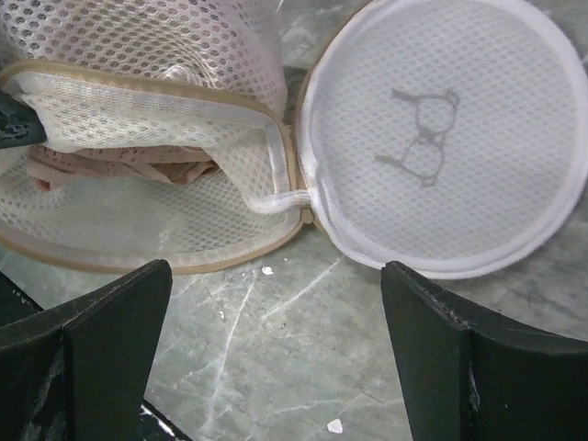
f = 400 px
Input: Is pixel [366, 59] at less than 13 inches from the camera? (yes/no)
Output: yes
Input: Let me know the depth of pixel [271, 143]. Use inches. A rough figure will do.
Output: approximately 8 inches
Input: Please tell me whether pixel [155, 53] or pixel [322, 72] is farther from the camera.
Output: pixel [322, 72]
Input: what is distance of pixel [38, 320] to the camera
Use inches. A rough figure will do.
Output: approximately 4 inches
Input: Give me the depth of pixel [346, 287]. Use inches. A rough figure will do.
Output: approximately 10 inches
